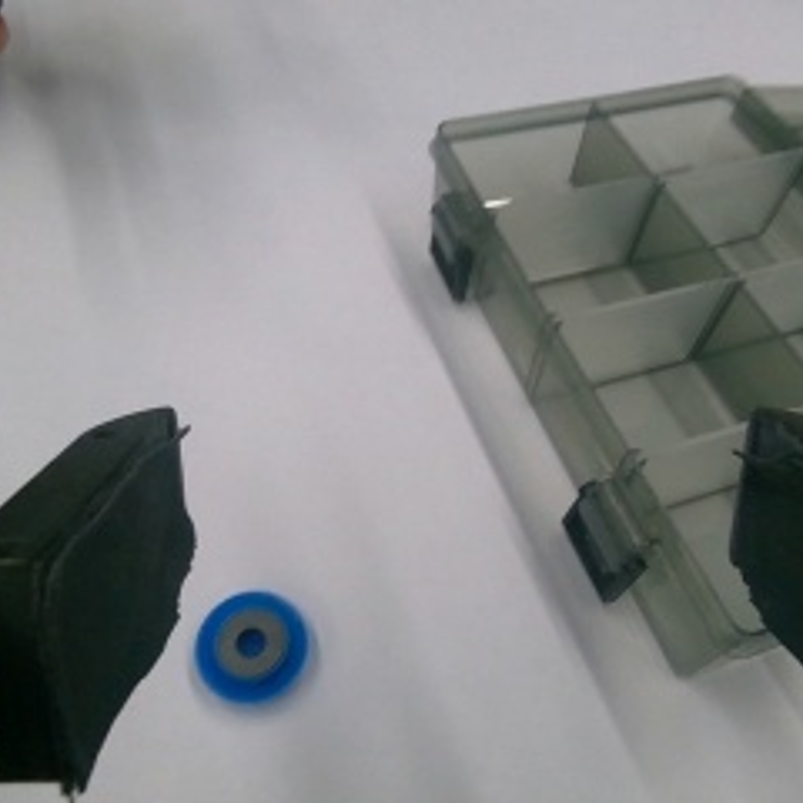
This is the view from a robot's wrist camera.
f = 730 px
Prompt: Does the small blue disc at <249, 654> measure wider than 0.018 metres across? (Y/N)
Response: Y

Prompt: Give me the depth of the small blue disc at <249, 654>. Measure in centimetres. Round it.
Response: 19 centimetres

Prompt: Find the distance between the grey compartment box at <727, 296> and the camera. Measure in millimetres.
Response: 227 millimetres

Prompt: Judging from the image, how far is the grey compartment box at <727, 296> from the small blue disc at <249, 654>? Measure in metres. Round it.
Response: 0.18 metres

